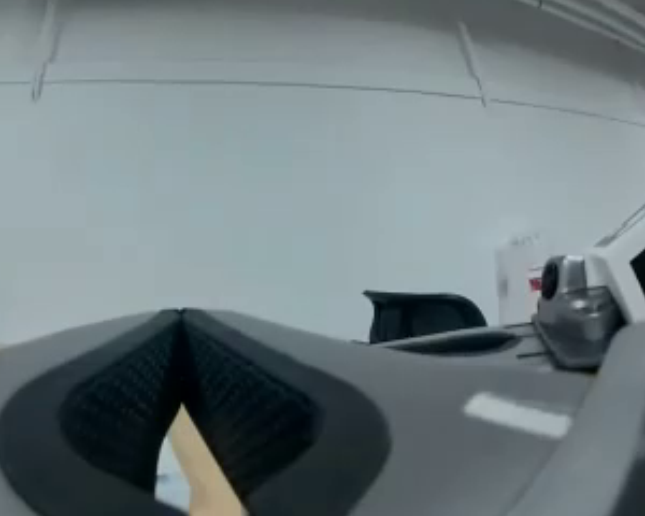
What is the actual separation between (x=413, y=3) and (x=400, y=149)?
122.6cm

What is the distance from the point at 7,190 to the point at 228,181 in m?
1.127

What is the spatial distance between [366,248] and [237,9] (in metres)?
1.546

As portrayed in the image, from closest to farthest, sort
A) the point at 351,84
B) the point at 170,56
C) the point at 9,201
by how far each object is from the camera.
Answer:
1. the point at 9,201
2. the point at 170,56
3. the point at 351,84

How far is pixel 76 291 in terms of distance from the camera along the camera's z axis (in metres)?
1.165

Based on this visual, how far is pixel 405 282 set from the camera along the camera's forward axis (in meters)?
1.667

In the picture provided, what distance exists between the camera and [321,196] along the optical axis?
5.137 ft

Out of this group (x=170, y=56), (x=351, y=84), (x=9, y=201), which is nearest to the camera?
(x=9, y=201)

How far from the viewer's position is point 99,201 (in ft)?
3.979

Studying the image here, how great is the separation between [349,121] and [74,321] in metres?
1.651

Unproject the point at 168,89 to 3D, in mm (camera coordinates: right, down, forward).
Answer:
(-737, -842, 1352)

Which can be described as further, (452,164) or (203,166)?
(452,164)

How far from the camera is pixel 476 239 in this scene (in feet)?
6.012

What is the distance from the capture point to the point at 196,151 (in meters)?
1.381

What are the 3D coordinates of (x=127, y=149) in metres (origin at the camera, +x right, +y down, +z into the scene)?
(-0.891, -0.483, 1.268)

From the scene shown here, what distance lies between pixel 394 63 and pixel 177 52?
1.303 metres

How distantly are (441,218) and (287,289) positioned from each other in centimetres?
88.1

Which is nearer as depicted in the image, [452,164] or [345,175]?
[345,175]

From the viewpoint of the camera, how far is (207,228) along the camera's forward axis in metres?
1.377

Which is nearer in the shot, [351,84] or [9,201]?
[9,201]

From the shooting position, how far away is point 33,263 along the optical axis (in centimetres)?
109.4

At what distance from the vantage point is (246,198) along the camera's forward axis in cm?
144.4

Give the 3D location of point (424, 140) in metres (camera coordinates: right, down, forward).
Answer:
(0.587, -0.603, 1.797)
